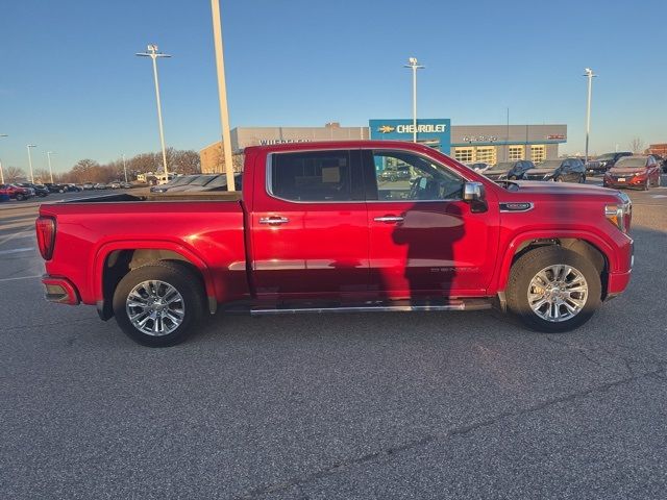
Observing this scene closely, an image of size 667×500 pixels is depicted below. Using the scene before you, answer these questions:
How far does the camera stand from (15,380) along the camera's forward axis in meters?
3.96

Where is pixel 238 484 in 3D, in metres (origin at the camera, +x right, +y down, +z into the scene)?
(-0.53, 1.31, 2.55)

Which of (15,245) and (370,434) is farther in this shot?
(15,245)

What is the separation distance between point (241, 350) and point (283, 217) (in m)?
1.37

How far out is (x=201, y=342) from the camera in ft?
15.5

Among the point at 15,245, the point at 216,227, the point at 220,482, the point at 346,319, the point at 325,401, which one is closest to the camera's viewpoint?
the point at 220,482

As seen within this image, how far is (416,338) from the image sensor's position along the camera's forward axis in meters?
4.60

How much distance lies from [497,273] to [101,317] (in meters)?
4.01

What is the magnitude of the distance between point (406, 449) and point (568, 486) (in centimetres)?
88

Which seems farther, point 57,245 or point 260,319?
point 260,319

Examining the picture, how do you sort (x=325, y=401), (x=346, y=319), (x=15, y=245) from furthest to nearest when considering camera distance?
(x=15, y=245), (x=346, y=319), (x=325, y=401)

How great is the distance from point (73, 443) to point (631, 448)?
11.4 feet

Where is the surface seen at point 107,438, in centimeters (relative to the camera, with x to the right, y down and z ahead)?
(-150, 125, 305)

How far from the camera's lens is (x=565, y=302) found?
460cm

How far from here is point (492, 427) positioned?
9.84 ft

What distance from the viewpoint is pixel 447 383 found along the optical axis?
3.61m

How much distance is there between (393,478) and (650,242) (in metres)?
9.13

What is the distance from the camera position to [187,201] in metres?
4.50

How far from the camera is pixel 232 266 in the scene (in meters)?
4.48

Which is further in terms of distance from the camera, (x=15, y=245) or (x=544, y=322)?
(x=15, y=245)

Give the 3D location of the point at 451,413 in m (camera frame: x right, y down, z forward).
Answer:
(0.82, 1.14, 3.19)

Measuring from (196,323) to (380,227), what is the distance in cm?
210

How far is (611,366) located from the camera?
3816 millimetres
